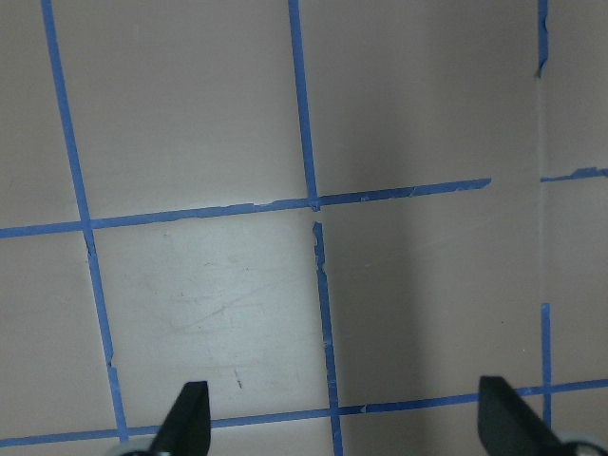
the spot at pixel [341, 333] camera range - 48.6 centimetres
the spot at pixel [421, 84] range from camera - 44.7 centimetres
the spot at pixel [74, 81] z distance from camera - 44.2 centimetres
straight-line distance the spot at pixel [341, 333] to the spot at pixel [425, 297] - 10.0 centimetres
closer one (the spot at pixel [28, 112], the spot at pixel [197, 389]) - the spot at pixel [197, 389]
